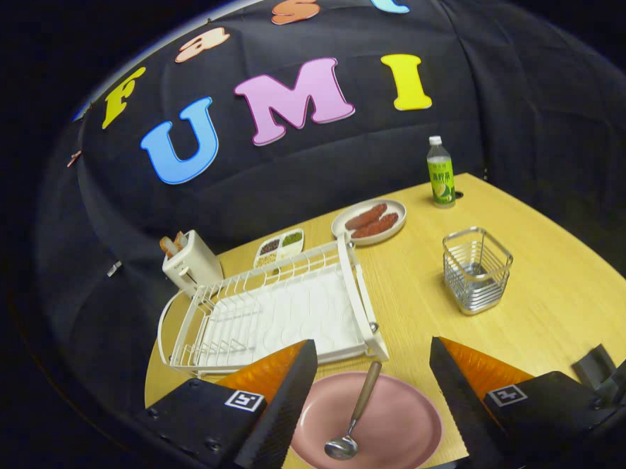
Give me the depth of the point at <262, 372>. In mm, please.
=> 97 millimetres
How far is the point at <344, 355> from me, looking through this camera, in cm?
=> 26.5 centimetres
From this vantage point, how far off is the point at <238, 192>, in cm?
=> 77.2 centimetres
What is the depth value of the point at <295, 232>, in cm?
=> 69.3 centimetres
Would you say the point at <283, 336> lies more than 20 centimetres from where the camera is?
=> Yep
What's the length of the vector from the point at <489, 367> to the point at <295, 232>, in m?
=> 0.644 metres
